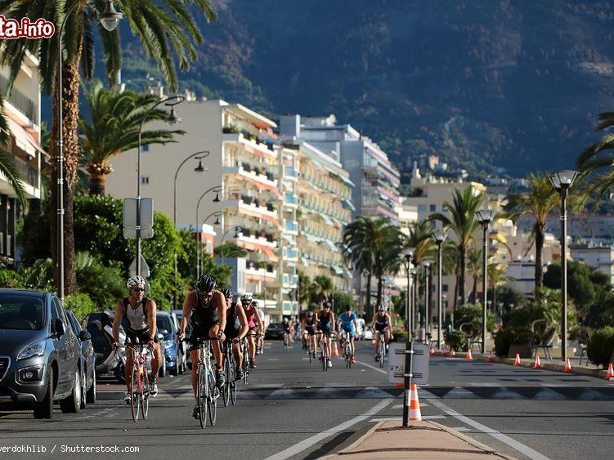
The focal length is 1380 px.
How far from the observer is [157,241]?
63474 millimetres

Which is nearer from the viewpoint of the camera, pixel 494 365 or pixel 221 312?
pixel 221 312

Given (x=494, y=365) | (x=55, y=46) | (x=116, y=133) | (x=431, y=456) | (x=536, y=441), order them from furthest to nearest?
(x=116, y=133)
(x=494, y=365)
(x=55, y=46)
(x=536, y=441)
(x=431, y=456)

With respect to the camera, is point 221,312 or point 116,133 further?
point 116,133

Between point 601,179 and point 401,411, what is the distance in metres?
29.6

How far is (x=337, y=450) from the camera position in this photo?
13.5 meters

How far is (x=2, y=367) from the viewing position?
17.8 metres

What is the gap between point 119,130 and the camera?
2248 inches

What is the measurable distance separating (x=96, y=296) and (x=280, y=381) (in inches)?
817

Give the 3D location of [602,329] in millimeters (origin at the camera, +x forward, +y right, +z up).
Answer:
(38385, 8206, -2773)

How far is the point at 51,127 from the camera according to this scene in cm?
3888

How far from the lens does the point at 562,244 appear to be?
44.3 meters

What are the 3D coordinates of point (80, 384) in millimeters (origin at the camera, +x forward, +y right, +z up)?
(20534, -3380, -2306)

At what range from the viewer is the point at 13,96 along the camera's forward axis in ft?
194

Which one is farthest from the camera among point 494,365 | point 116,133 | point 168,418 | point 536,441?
point 116,133

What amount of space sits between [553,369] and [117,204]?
26409mm

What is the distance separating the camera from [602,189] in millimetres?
47495

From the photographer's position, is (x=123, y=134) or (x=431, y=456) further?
(x=123, y=134)

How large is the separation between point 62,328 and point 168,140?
4248 centimetres

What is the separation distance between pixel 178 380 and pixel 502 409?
13.5 m

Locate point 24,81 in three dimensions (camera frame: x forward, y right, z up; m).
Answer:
(64.01, -13.13, 6.92)

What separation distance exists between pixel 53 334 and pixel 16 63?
21.1 m

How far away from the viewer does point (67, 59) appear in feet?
129
